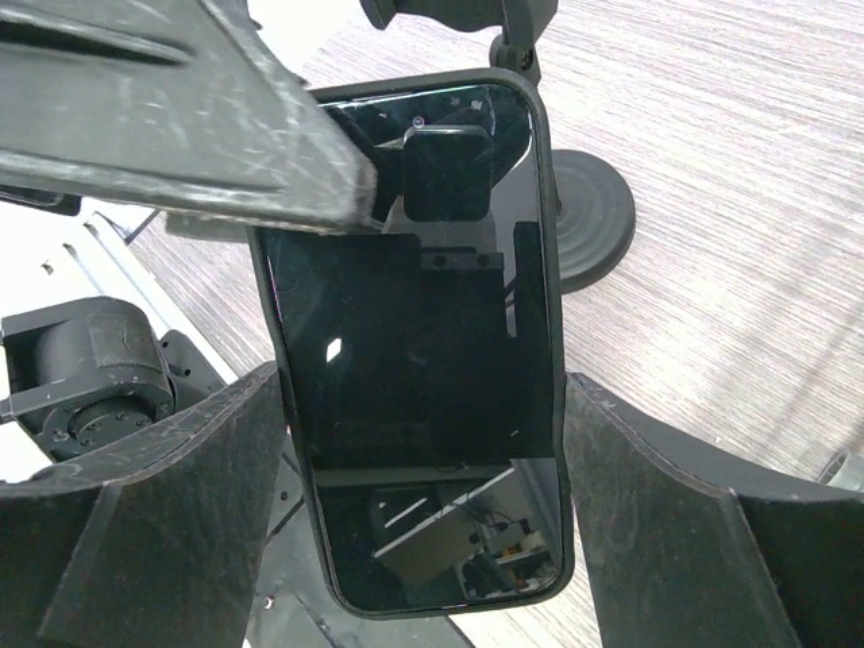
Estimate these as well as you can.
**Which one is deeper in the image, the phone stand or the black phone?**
the phone stand

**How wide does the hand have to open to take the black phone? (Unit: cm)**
approx. 7.1 cm

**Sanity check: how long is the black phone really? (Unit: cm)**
approx. 14.0 cm

